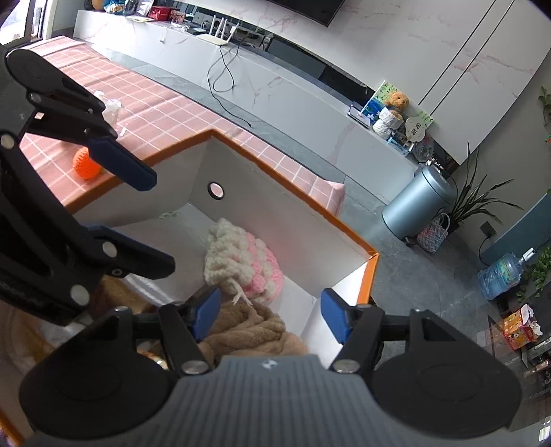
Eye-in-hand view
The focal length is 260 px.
From the look of it, the orange knitted ball at pixel (86,165) is 0.251 metres from the camera.
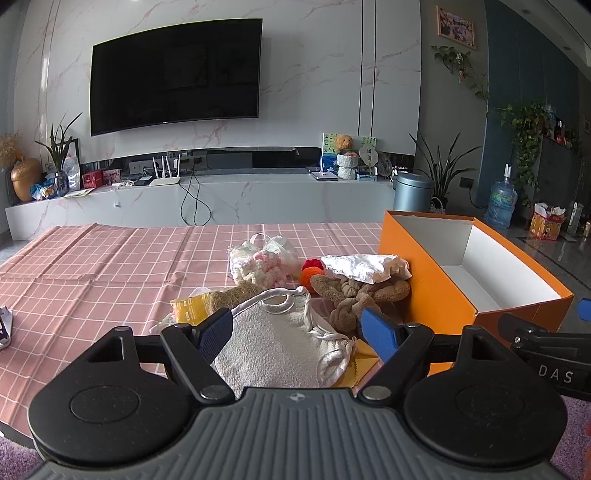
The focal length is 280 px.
From the look of it, the brown braided plush at pixel (355,299) is 0.340 metres from the camera.
